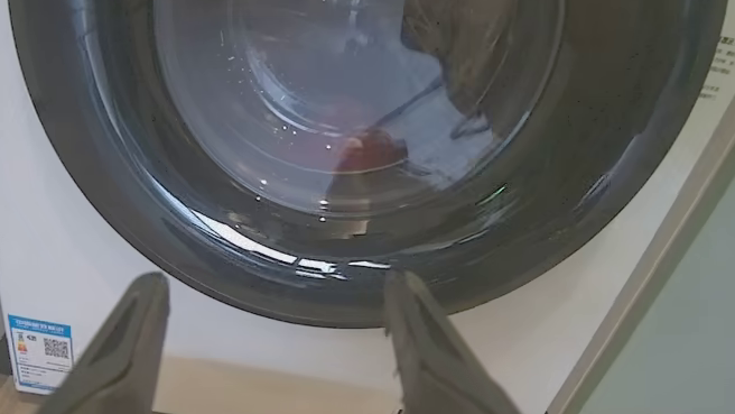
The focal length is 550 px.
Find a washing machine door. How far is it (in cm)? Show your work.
Location: (72, 58)
Edge pixels: (25, 81), (701, 81)
Size in the image = 701 - 25 = 676 px
True size ≈ 48.5 cm
Depth = focal length × true size / size in the image = 550 × 48.5 / 676 = 39.5 cm
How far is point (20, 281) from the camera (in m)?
0.558
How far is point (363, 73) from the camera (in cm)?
43.8
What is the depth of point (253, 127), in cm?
47.3
